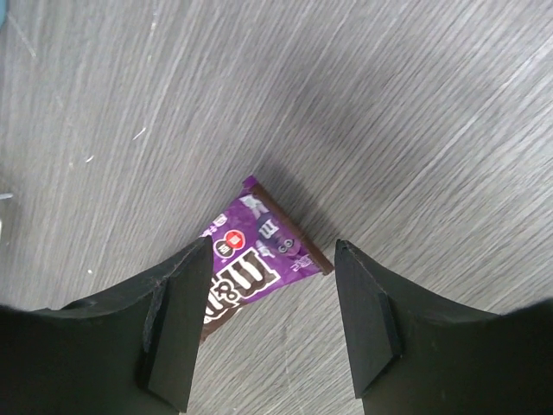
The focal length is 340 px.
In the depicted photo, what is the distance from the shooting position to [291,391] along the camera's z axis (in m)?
0.234

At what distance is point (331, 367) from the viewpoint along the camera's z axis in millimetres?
214

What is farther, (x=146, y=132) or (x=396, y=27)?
(x=146, y=132)

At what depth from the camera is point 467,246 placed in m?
0.159

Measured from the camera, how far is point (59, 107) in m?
0.212

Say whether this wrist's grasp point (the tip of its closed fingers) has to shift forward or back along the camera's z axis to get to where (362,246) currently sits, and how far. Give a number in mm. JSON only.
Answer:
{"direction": "forward", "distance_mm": 28}

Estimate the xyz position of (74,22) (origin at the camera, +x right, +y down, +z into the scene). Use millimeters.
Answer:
(-113, -103, 187)

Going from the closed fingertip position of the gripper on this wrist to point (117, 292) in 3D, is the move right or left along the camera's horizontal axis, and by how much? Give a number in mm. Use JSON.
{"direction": "left", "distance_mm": 38}

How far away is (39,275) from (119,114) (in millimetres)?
182

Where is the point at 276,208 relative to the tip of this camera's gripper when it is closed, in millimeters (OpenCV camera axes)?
(2, -17, 23)

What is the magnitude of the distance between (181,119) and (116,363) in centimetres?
14.7

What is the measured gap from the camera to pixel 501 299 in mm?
163

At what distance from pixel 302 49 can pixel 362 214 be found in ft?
0.273

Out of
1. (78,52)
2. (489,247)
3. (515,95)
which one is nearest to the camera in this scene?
(515,95)

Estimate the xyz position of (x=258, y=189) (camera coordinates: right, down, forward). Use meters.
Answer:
(-0.010, -0.009, 0.175)

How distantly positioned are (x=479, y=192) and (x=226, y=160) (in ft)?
0.409

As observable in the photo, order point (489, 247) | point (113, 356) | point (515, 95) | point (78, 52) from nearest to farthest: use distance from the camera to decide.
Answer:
point (113, 356), point (515, 95), point (489, 247), point (78, 52)

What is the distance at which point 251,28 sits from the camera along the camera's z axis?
156mm

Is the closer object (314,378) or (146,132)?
(146,132)

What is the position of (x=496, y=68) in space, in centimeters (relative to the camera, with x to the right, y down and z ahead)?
(8.6, -5.4, 13.1)

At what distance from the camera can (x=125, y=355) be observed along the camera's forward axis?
0.066m

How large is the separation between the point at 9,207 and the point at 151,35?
19.8 centimetres

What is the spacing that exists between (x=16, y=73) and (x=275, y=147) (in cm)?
17.9

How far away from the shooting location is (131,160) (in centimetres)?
20.8

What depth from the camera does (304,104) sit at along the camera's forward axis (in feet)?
0.528

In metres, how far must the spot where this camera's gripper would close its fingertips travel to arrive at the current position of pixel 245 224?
0.032
